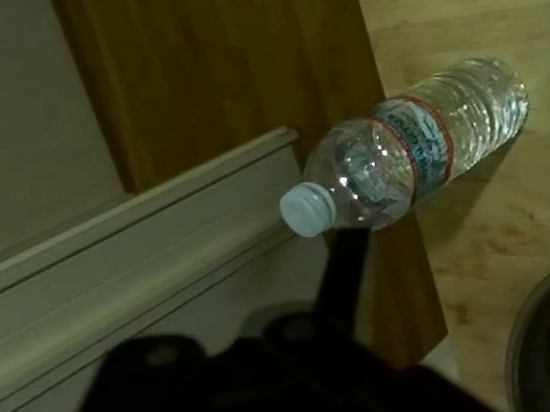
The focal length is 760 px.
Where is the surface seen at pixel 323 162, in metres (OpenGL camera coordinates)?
(0.027, 0.023, -0.415)

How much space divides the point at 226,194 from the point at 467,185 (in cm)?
139.1

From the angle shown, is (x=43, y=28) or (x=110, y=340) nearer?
(x=110, y=340)

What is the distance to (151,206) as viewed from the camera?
180.0 cm

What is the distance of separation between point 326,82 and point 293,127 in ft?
0.650

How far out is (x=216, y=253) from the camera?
1.903 metres

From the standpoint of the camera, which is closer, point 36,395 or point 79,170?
point 36,395

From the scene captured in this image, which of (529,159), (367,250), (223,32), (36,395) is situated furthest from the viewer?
(223,32)

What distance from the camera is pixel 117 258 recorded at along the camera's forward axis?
5.808ft

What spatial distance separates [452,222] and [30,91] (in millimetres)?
2206

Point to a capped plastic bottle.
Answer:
[420,142]

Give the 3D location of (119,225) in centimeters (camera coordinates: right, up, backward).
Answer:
(-32.6, -4.0, -175.9)

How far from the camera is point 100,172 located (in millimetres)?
2757

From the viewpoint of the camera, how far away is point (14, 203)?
2577 mm

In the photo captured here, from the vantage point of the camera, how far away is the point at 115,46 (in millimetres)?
2482

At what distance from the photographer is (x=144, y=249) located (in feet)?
5.928

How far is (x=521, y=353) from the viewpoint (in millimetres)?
417

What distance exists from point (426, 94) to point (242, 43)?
5.417ft
